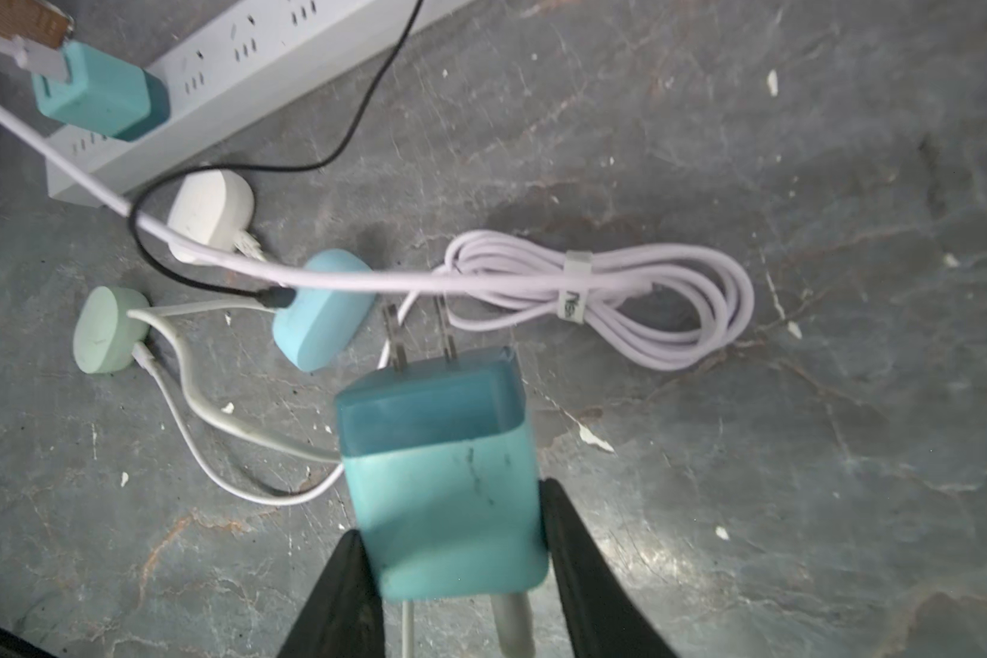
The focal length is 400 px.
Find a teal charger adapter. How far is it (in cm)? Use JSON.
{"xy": [435, 434], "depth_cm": 8.0}
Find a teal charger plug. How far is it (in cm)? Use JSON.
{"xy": [113, 101], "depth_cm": 24.2}
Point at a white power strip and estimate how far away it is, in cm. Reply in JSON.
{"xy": [328, 12], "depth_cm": 22.9}
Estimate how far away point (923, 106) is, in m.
0.163
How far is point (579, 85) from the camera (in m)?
0.212
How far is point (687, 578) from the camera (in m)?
0.166
